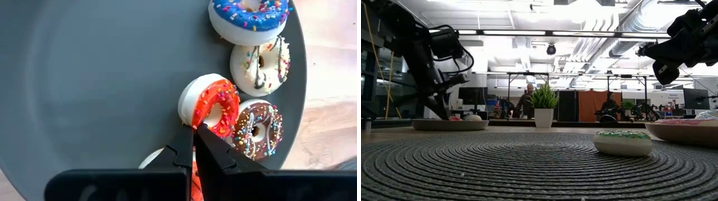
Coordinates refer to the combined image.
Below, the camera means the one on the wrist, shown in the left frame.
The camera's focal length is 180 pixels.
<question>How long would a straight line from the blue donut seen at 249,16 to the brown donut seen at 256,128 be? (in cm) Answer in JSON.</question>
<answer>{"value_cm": 8.1}</answer>
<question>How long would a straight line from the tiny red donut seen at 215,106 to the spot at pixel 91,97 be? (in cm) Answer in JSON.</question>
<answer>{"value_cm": 7.5}</answer>
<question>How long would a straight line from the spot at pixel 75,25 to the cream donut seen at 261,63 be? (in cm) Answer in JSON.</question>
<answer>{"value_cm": 12.3}</answer>
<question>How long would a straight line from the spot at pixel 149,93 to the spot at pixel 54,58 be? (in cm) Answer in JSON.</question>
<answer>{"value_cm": 5.4}</answer>
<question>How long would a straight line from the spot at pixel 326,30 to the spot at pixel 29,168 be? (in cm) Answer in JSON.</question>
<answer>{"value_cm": 26.8}</answer>
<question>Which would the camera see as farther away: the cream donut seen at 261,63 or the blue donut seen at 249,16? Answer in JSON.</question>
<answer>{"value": "cream donut"}</answer>
